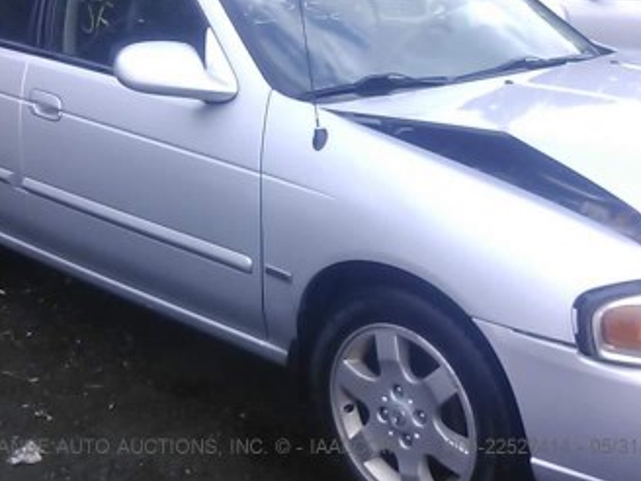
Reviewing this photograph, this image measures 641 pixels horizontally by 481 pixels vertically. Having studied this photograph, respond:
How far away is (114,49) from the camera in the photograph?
4092mm

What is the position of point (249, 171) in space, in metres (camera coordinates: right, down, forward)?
(-0.21, -0.20, 3.46)

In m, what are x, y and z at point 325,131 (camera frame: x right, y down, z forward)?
(0.01, -0.31, 3.28)

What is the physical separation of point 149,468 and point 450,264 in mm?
1349

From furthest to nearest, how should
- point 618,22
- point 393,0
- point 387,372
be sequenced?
1. point 618,22
2. point 393,0
3. point 387,372

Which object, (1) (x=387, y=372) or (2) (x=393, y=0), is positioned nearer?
(1) (x=387, y=372)

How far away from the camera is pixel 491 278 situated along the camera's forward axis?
2.80 meters

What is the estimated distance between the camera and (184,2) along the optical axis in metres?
3.82

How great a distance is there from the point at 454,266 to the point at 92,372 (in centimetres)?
195

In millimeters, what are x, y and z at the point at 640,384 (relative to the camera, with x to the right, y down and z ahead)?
(729, 329, 2616)

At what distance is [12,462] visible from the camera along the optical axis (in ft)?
12.4

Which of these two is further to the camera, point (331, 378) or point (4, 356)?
point (4, 356)

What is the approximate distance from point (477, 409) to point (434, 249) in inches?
16.3

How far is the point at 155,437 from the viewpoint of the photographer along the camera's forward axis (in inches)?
154

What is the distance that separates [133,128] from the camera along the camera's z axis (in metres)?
3.84

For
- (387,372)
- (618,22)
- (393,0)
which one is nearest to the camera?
(387,372)

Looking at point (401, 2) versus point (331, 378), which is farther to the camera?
point (401, 2)

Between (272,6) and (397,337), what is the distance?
121 centimetres

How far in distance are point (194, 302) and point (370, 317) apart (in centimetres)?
84

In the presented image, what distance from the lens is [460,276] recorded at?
9.39ft

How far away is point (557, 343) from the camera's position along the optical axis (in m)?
2.70

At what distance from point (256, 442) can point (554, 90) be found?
4.88 ft

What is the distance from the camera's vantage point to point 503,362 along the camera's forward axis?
2.83m
